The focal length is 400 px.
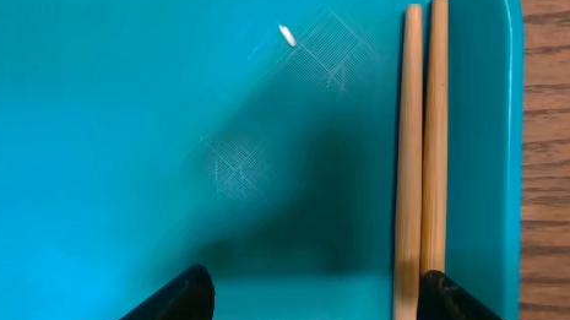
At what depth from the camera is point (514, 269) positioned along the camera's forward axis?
97mm

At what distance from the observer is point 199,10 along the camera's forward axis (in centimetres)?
11.1

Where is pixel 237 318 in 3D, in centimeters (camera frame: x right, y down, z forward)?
(-1.4, 4.6, 11.8)

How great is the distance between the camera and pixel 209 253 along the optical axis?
4.62 inches

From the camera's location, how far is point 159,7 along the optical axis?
111mm

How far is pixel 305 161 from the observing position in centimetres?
11.3

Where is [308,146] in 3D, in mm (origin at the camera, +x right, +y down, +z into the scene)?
(7, -4, 112)

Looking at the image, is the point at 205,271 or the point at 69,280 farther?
the point at 69,280

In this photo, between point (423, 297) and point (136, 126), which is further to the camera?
point (136, 126)

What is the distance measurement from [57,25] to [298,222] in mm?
87

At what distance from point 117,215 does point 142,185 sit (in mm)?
11

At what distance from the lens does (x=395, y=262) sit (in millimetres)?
112

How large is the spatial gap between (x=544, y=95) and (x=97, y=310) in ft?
0.47

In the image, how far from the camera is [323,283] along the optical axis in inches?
4.56

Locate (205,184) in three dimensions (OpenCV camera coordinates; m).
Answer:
(-0.022, 0.007, 0.115)

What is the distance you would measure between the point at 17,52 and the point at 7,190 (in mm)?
39

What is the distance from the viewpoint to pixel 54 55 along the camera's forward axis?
0.12 metres

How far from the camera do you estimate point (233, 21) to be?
11.0cm

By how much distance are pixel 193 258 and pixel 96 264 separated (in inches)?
1.10

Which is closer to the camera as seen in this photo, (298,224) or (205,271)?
(205,271)

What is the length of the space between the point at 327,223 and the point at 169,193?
46mm
